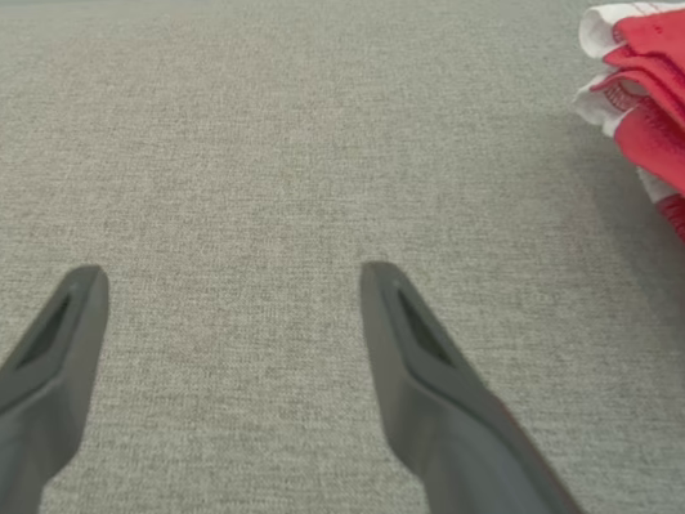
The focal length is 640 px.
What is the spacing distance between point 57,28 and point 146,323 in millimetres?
234

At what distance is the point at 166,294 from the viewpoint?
0.656 feet

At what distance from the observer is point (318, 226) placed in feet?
0.73

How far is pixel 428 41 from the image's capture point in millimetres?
321

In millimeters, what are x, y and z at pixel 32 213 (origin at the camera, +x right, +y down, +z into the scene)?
(-118, -16, 223)

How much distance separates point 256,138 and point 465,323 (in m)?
0.11

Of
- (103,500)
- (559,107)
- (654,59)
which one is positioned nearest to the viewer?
(103,500)

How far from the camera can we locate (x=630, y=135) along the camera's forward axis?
0.21 meters

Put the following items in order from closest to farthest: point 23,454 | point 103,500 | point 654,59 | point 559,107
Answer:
point 23,454
point 103,500
point 654,59
point 559,107

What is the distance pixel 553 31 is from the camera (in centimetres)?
33.3

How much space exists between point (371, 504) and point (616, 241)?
0.405 ft

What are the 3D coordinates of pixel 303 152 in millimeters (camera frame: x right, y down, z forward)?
(-16, -41, 250)

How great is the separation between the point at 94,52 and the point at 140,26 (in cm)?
3.7

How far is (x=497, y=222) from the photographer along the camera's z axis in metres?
0.23

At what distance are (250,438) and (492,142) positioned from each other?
15.4cm

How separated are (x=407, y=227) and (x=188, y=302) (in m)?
0.08

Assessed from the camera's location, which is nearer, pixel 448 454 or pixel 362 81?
pixel 448 454

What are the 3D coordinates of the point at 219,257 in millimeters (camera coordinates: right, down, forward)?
(-42, 0, 211)

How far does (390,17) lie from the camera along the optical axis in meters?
0.34

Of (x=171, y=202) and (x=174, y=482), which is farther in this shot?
(x=171, y=202)

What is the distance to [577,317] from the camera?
0.677ft

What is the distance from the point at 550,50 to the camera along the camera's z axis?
31.7 cm
